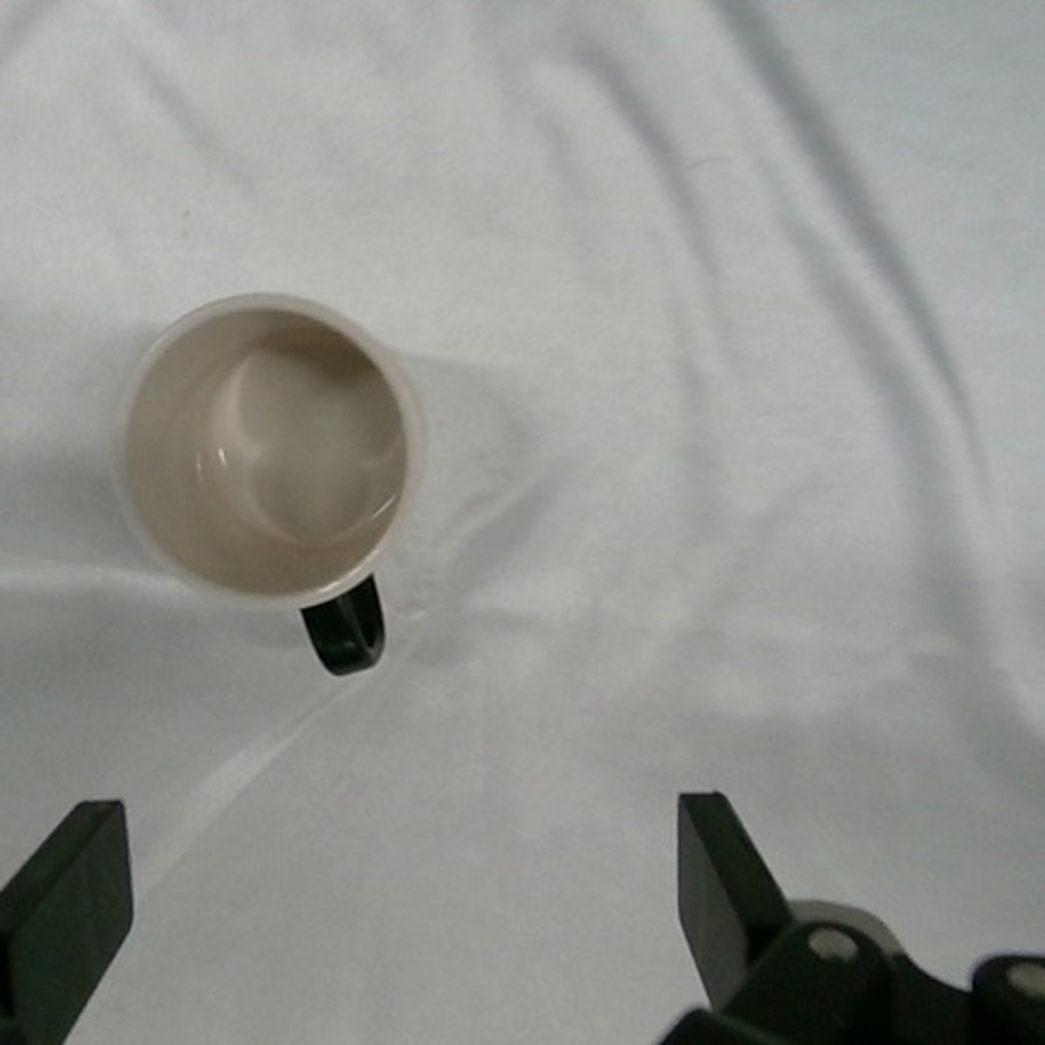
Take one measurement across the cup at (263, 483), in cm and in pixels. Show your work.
True size: about 10.0 cm
Endpoints: (238, 602), (302, 299)
Size in pixels = sqrt((302 - 238)^2 + (602 - 299)^2) = 310 px
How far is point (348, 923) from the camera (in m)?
0.379
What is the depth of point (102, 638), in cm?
37.0
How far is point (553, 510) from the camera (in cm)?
36.2
